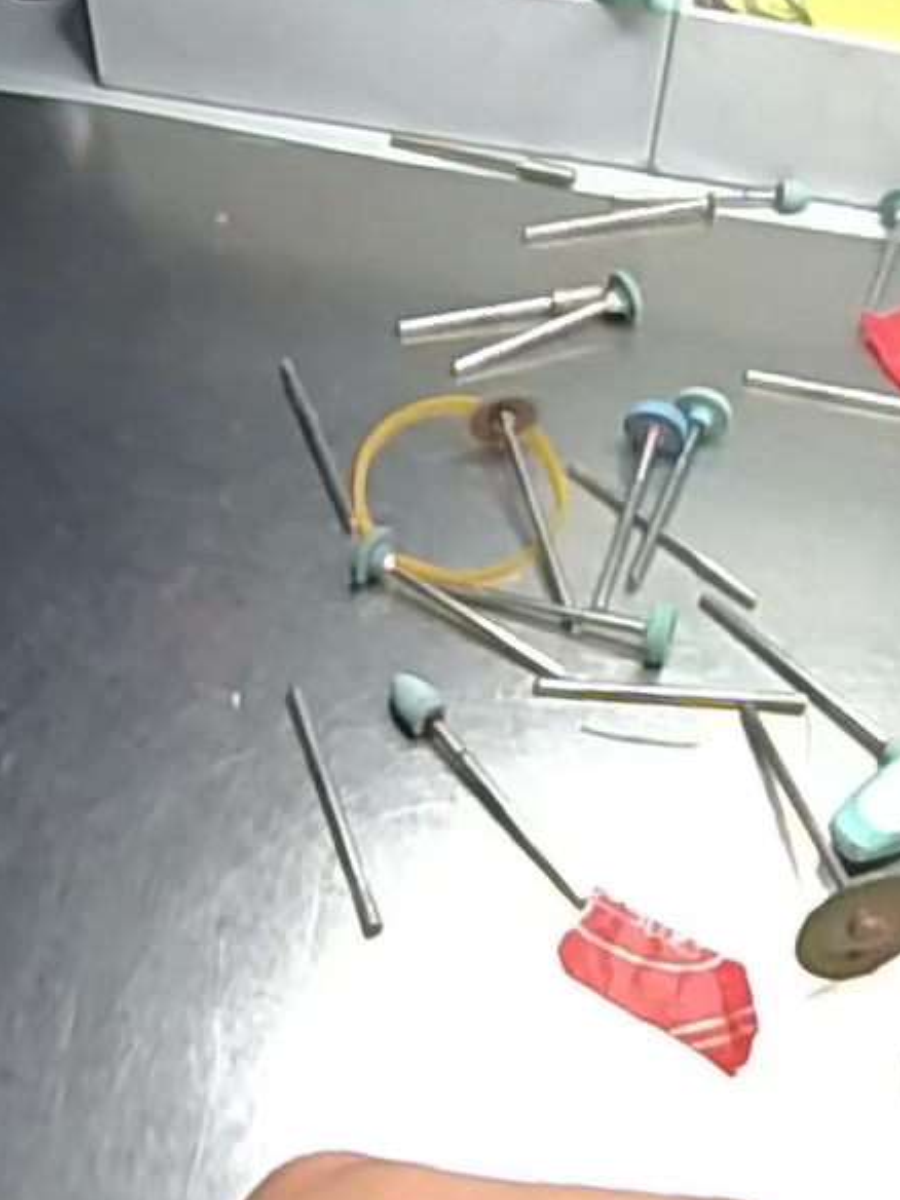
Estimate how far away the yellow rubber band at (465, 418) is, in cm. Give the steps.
Edges: (348, 493), (568, 493)
Physical size ≈ 4.0 cm
Apparent size = 568 − 348 = 220 px
Focal length ≈ 1550 px
Distance = focal length × physical size / apparent size = 1550 × 4.0 / 220 = 28.2 cm
